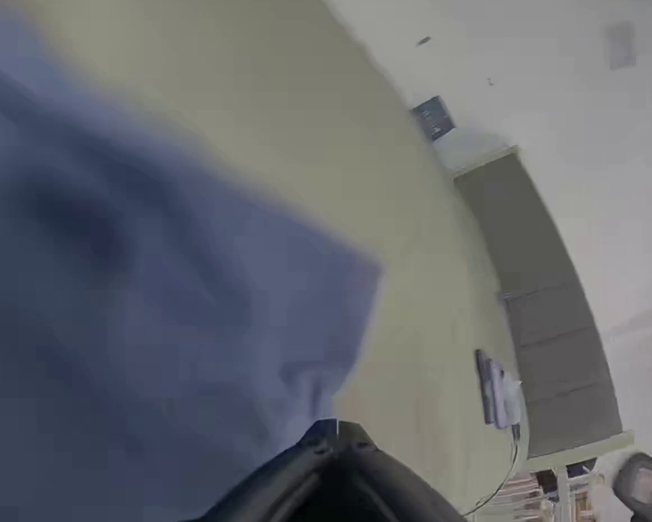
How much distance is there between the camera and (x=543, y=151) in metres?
1.221

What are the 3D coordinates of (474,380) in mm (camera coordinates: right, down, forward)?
(265, 210, 500)

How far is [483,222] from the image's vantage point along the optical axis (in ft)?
3.552

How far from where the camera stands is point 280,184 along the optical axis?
234 millimetres

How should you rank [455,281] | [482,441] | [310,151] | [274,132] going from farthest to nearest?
1. [455,281]
2. [482,441]
3. [310,151]
4. [274,132]

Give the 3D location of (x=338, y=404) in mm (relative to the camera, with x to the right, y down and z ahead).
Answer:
(8, 97, 200)

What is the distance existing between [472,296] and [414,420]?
44.7 cm

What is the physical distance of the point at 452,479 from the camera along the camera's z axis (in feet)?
1.005

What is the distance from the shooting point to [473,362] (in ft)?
1.718

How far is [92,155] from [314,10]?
695 millimetres

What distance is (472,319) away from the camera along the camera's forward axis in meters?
0.601

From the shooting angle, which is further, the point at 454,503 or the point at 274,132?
the point at 454,503

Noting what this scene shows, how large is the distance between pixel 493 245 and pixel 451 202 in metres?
0.283

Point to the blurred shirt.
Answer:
(66,295)

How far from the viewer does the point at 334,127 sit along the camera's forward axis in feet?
1.191

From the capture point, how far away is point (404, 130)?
74.4 centimetres

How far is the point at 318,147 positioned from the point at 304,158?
0.129 ft

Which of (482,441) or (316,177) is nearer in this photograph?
(316,177)
